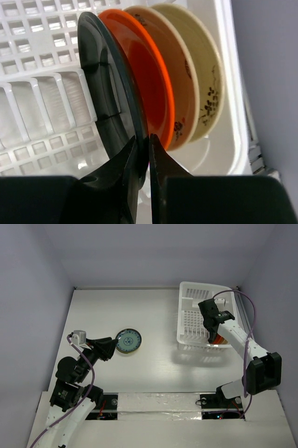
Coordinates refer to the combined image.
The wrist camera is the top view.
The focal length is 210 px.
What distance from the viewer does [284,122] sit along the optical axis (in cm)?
37.1

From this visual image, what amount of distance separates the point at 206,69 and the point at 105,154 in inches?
7.06

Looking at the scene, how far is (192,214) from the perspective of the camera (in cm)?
3.0

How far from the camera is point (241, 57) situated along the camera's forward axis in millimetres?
398

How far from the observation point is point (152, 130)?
0.188 meters

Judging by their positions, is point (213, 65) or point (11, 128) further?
point (11, 128)

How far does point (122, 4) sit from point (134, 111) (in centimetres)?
21.0

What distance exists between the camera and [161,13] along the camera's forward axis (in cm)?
20.3

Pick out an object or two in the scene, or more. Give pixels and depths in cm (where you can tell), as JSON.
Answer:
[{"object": "orange-red plate", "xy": [151, 85]}, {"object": "dark plate", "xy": [106, 85]}, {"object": "rack", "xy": [31, 47], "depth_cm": 24.5}, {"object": "cream plate", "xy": [203, 79], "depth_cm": 19.2}]

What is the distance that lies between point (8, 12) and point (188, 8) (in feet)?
0.654

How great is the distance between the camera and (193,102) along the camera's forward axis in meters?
0.174

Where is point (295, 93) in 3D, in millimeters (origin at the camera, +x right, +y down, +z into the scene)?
(238, -31, 332)

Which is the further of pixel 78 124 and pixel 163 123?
pixel 78 124

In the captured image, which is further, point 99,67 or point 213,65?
point 99,67

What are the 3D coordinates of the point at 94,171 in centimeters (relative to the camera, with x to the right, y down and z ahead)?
(-2.2, 2.4, 8.2)

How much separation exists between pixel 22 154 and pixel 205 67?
0.758ft

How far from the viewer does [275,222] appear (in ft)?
0.094

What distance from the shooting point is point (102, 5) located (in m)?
0.270
